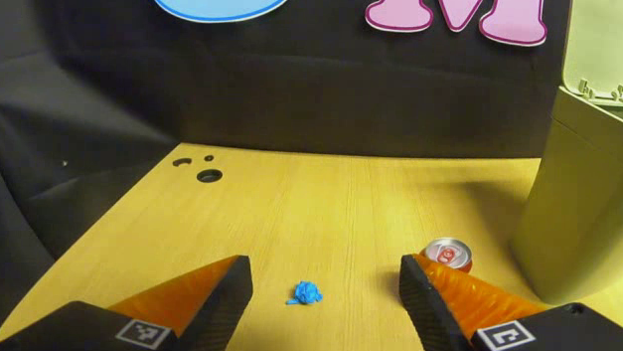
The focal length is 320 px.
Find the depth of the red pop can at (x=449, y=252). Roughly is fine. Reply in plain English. Seen from the camera, the red pop can at (x=449, y=252) lies at a depth of 30 centimetres.
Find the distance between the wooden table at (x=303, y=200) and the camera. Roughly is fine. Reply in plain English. From where the picture was taken, the wooden table at (x=303, y=200) is about 54 centimetres away.
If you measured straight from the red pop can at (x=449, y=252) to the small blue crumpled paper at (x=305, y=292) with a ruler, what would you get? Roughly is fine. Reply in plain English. The actual distance between the red pop can at (x=449, y=252) and the small blue crumpled paper at (x=305, y=292) is close to 17 centimetres.
